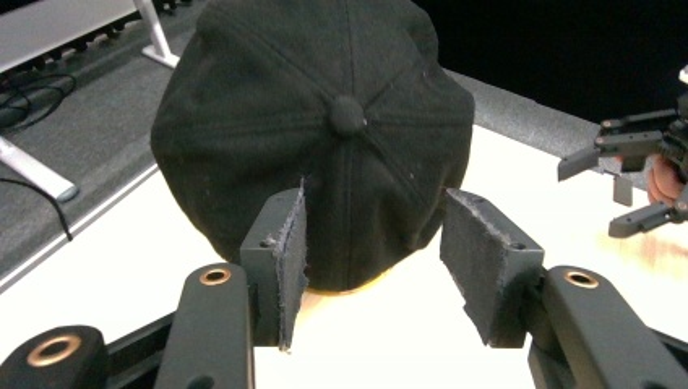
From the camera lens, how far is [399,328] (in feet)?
1.117

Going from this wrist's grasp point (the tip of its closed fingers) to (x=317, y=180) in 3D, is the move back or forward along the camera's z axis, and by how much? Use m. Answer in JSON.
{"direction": "forward", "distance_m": 0.071}

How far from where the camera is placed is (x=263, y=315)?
0.074 metres

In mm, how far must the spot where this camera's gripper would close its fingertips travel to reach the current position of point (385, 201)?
78

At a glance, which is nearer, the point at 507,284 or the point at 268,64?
the point at 507,284

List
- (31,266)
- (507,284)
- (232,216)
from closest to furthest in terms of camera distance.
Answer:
(507,284) → (232,216) → (31,266)

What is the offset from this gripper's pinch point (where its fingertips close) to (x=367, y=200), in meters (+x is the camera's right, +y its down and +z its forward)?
(0.003, -0.005, 0.073)

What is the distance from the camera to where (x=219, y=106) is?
18.0 cm

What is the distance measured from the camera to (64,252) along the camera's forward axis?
1.225 ft

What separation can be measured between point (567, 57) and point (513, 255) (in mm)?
1397

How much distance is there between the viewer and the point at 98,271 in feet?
1.185

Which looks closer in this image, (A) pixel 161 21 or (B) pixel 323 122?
(B) pixel 323 122

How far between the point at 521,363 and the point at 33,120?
185.0cm

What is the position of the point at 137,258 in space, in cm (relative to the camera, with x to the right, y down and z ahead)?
(-22.0, 6.8, 37.1)

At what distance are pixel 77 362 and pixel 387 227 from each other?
16.8 cm

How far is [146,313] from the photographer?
0.337 m

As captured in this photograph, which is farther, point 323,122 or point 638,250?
point 638,250

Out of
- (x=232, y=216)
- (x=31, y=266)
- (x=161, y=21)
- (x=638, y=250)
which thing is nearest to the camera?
(x=232, y=216)

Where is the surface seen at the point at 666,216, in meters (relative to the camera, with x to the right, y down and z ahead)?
(0.256, 0.017, 0.278)

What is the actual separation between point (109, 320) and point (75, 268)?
3.00 inches

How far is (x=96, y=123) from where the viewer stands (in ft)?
4.642

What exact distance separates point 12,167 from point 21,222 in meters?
0.243

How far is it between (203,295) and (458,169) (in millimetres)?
184

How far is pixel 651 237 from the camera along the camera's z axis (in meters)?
0.413

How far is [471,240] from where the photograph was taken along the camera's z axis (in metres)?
0.084

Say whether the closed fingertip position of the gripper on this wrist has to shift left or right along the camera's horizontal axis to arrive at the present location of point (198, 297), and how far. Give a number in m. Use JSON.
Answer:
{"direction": "left", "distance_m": 0.034}

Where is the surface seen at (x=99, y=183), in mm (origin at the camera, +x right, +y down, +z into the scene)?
(-861, -38, 1232)
